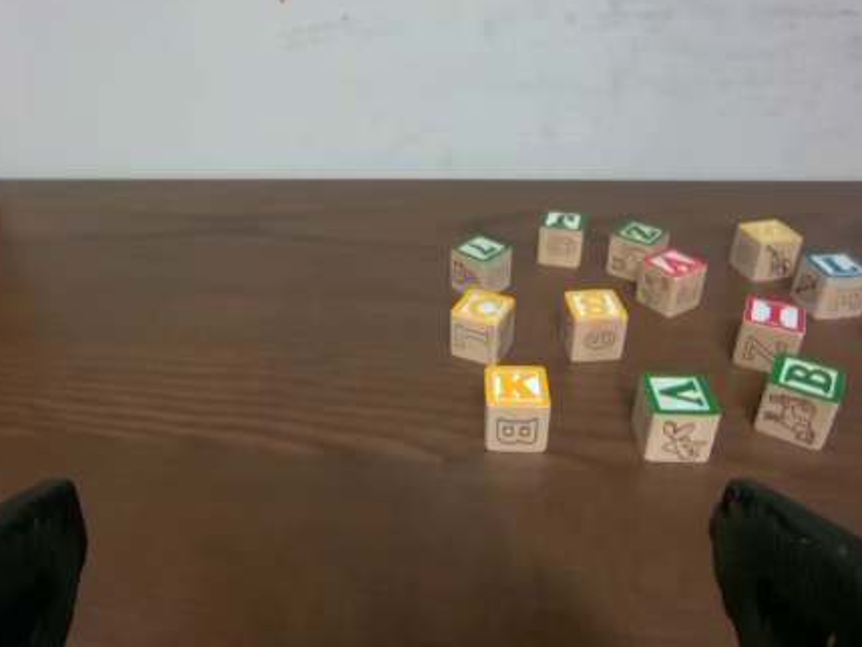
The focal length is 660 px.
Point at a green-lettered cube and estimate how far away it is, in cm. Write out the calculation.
Pixel: (804, 384)
Opposite edges: (788, 440), (814, 362)
Size in the image = √((814 − 788)² + (440 − 362)²) = 82 px
Actual size ≈ 4.0 cm
Depth = focal length × actual size ÷ size in the image = 660 × 4.0 ÷ 82 = 32.2 cm
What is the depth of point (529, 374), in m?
0.325
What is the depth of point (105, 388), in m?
0.380
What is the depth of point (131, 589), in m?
0.268
